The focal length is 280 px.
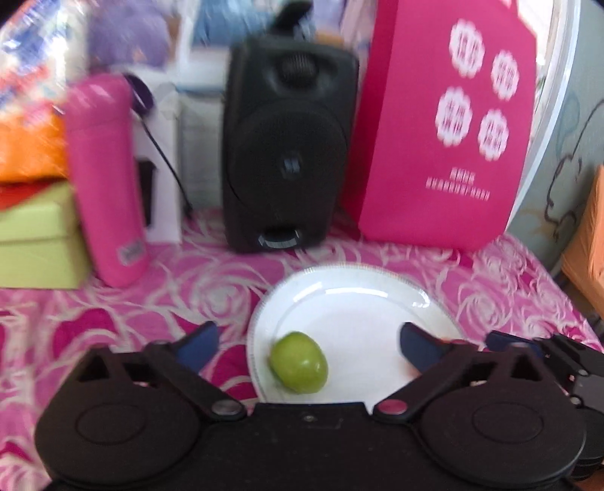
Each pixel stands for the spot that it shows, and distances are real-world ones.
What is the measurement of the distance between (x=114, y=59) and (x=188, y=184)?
208mm

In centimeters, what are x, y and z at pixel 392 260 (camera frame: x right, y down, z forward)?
(10.4, 0.2, 34.2)

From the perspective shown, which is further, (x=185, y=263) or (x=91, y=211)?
(x=185, y=263)

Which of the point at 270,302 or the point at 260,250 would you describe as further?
the point at 260,250

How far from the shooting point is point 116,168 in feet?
0.585

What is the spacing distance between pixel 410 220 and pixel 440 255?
83 millimetres

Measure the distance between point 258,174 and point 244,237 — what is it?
0.242 feet

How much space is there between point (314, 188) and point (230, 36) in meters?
0.216

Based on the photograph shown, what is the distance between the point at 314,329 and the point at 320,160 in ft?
0.508

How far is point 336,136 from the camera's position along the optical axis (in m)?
0.243

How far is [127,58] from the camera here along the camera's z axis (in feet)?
0.697

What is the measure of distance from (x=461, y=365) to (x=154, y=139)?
27.2 cm

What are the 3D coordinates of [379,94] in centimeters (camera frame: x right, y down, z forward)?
(7.1, -16.9, 24.7)

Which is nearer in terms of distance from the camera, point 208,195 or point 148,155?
point 148,155

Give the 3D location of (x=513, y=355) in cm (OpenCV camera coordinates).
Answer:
(6.9, 3.3, 7.3)

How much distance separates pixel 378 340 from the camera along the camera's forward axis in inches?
9.83

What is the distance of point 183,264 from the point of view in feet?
0.880

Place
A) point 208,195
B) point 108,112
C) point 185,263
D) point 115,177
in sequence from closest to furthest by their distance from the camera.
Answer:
point 108,112, point 115,177, point 185,263, point 208,195

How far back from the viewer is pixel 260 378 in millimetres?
178

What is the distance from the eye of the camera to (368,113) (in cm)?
27.3

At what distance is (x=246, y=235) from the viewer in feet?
0.937

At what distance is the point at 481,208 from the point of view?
359 millimetres

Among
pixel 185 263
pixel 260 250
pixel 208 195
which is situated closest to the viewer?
pixel 185 263
